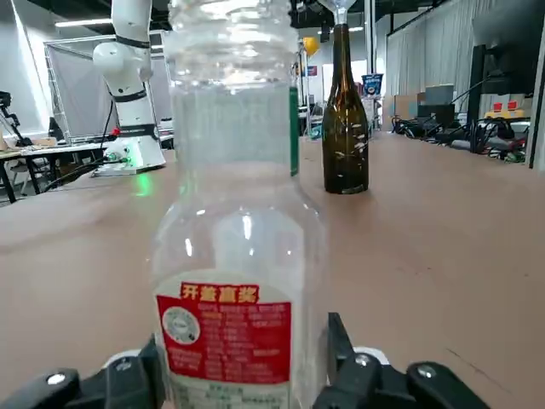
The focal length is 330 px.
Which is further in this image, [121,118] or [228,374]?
[121,118]

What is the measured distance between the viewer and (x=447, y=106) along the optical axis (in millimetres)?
1402

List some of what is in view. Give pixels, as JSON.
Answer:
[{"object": "dark glass bottle", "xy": [346, 135]}, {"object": "clear plastic bottle", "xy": [240, 256]}]

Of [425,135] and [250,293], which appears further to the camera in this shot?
[425,135]

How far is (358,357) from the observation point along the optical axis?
10.5cm

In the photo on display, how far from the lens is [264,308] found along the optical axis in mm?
97

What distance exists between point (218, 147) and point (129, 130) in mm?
1077

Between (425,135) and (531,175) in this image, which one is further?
(425,135)

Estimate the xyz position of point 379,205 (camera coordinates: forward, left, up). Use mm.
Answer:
(537, -172, 0)

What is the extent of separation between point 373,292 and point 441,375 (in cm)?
21.2

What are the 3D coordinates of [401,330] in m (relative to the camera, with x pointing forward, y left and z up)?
(0.247, -0.096, -0.093)

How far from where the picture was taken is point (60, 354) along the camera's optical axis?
25.4 centimetres

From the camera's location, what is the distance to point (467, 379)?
0.20m

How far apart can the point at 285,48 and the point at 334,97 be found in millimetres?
529

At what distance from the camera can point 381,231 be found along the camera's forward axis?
0.43 metres

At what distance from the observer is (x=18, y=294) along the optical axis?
0.35 m

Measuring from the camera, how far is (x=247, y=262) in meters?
0.10

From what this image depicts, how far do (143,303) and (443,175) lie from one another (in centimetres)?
63.0
